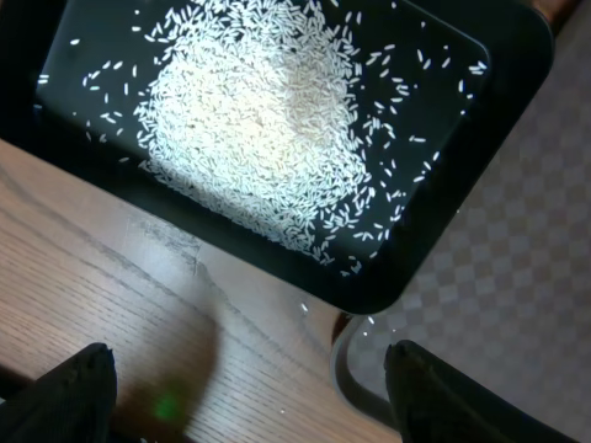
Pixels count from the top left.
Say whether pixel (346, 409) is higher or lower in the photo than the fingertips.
lower
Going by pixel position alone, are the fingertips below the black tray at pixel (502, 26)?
yes
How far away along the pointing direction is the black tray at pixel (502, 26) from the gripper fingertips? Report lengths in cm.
about 17 cm
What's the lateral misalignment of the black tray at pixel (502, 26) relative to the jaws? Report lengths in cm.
14 cm right
